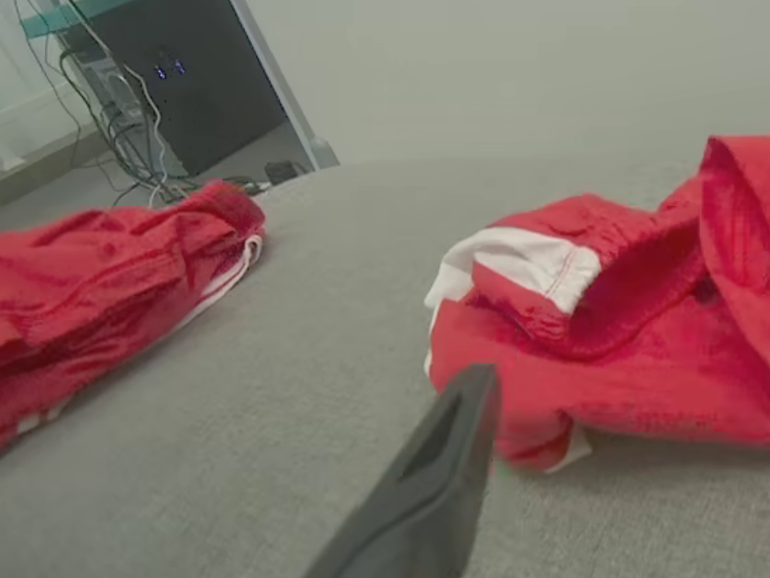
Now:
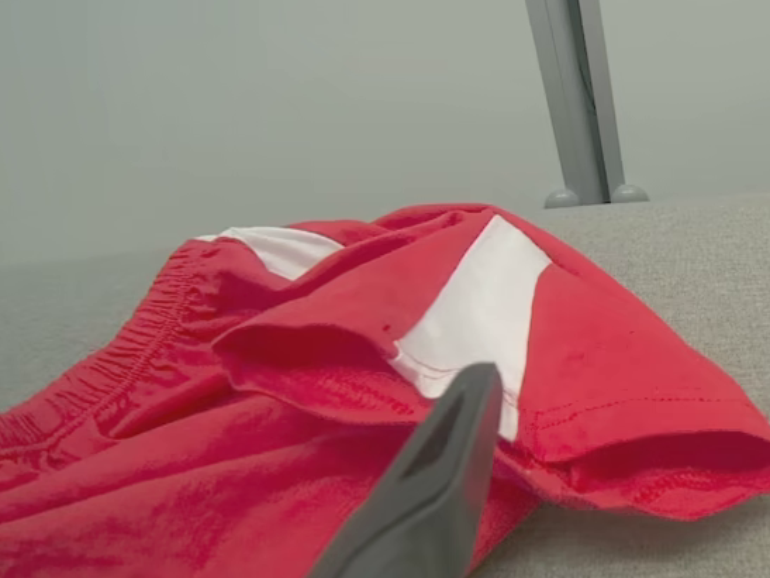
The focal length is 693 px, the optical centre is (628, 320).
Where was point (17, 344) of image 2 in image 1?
hidden
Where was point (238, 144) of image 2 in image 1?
[639, 51]
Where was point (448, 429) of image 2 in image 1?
on the gripper
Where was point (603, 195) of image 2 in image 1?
out of view
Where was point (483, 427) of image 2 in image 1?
on the gripper
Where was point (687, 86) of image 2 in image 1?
out of view
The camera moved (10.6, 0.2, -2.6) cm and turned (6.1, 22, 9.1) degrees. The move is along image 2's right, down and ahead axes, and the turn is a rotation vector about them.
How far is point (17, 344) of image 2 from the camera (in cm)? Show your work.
Same point in image 1: hidden, so can't triangulate
Estimated depth ≈ 33.3 cm
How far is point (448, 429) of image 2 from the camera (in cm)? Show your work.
Same point in image 1: it moves with the camera, so can't triangulate
Estimated depth ≈ 9.2 cm
